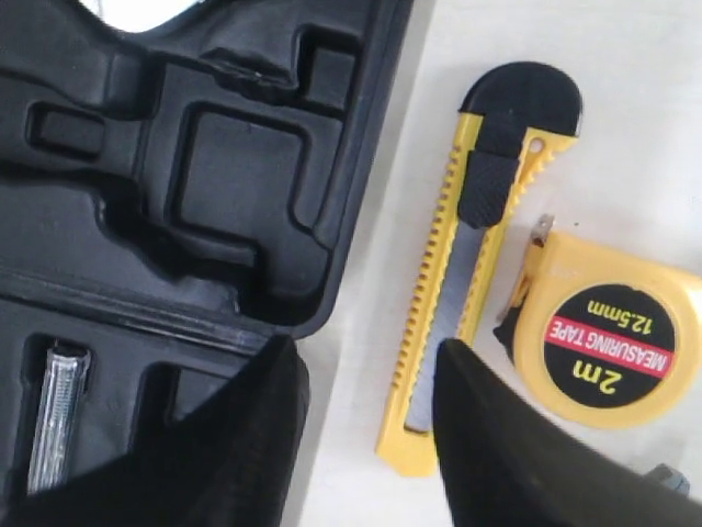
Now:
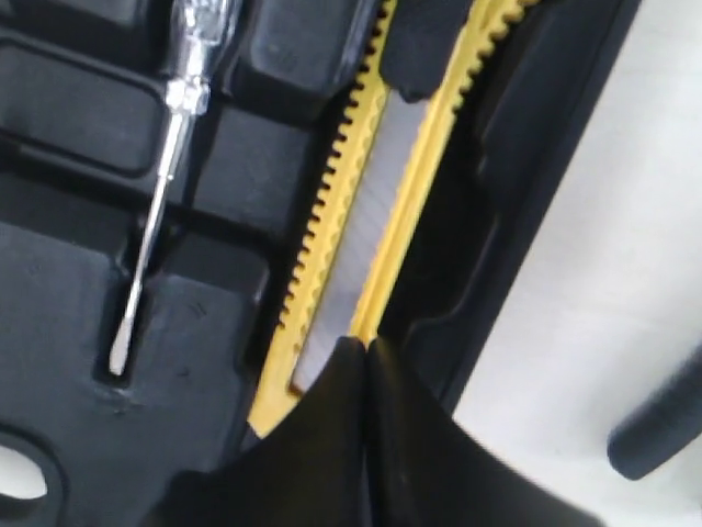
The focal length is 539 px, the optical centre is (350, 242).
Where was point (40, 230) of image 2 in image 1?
out of view
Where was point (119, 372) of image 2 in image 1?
out of view
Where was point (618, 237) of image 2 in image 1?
out of view
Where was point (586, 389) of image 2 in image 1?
out of view
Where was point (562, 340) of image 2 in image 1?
out of view
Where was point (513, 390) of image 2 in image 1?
out of view
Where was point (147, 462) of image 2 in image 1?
out of view
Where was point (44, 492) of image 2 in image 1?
out of view
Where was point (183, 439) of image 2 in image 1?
out of view
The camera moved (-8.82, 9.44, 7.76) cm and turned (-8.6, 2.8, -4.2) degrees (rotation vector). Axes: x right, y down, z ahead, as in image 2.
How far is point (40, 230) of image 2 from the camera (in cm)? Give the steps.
In image 1: out of view, so can't triangulate
Estimated depth ≈ 12.4 cm
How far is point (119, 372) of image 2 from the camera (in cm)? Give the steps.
In image 1: out of view, so can't triangulate
Estimated depth ≈ 13.4 cm
